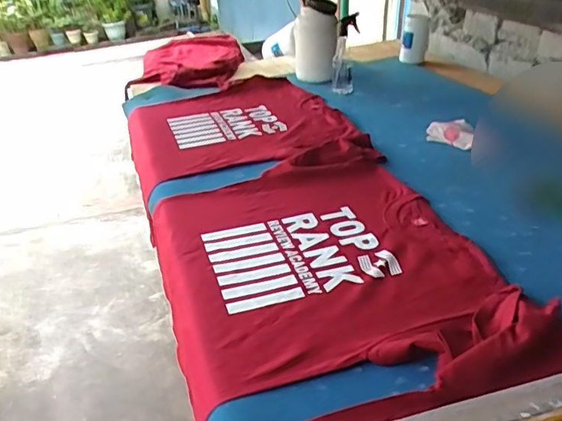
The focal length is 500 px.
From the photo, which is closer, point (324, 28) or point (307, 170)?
point (307, 170)

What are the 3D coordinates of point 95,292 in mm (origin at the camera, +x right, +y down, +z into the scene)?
(-823, 366, 2195)

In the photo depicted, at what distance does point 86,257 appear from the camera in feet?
8.016

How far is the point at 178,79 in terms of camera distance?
2034 mm

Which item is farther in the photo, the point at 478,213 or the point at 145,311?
the point at 145,311

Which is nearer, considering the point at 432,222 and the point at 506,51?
the point at 432,222

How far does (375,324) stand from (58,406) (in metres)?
1.445

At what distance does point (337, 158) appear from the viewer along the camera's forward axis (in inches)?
48.83

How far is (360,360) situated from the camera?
714 mm

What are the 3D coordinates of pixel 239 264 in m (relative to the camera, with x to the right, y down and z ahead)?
(-0.077, 0.099, 0.921)

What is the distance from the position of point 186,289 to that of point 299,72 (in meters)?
1.277

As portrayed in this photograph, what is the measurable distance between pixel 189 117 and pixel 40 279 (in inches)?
49.43

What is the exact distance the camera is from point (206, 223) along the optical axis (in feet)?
3.329

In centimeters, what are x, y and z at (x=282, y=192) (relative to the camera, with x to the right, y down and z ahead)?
(0.3, -4.0, 113.9)

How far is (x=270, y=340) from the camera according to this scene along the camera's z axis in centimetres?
75.9

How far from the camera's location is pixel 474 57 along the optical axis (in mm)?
2184

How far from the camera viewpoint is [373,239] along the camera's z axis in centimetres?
97.6

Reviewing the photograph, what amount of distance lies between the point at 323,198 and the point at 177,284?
0.375 m

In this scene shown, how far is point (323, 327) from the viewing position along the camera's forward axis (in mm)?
777

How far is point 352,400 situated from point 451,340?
166 millimetres

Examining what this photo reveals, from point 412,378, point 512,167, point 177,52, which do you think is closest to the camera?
point 412,378

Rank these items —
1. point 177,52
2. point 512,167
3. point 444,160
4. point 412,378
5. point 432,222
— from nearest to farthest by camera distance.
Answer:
1. point 412,378
2. point 432,222
3. point 512,167
4. point 444,160
5. point 177,52

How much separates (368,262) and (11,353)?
1.635 metres
